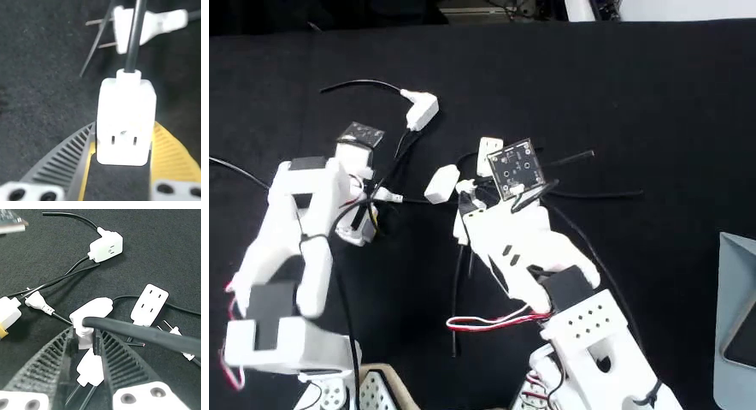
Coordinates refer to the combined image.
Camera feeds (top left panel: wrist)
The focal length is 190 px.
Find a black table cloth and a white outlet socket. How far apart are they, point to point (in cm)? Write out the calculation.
Black table cloth: pixel (35, 50), depth ≈ 11.6 cm
White outlet socket: pixel (125, 105), depth ≈ 9.7 cm
Difference in the image plane ≈ 6.2 cm
Depth difference = 11.6 − 9.7 = 1.9 cm
Total distance = √(difference in the image plane² + depth difference²) = √(6.2² + 1.9²) = 6.5 cm
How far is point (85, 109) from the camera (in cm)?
13.2
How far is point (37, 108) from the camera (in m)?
0.133
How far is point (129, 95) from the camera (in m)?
0.096
